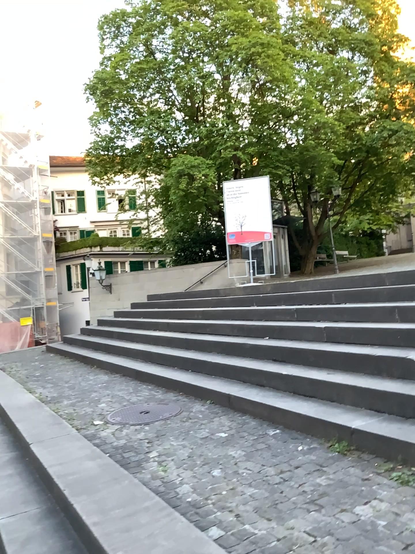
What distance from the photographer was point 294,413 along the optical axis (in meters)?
3.14

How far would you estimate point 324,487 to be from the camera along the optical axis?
87.4 inches

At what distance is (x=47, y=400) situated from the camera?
4527 mm

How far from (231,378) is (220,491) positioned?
2035 mm

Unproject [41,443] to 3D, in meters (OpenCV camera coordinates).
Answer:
(-1.19, 1.25, 3.32)

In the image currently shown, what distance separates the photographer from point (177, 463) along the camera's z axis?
8.82 ft

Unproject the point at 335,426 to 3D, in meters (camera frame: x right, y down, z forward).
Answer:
(0.79, 0.95, 2.82)

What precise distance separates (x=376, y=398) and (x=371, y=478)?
2.52 ft

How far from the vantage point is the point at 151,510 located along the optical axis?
2109 millimetres

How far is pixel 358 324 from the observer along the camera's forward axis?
13.2 ft

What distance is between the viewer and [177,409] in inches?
154

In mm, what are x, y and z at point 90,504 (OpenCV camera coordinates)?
(-564, 1136, 2244)

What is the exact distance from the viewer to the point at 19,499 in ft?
8.87

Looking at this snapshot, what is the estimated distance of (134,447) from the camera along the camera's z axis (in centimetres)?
302

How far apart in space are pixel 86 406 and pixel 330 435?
2.30m
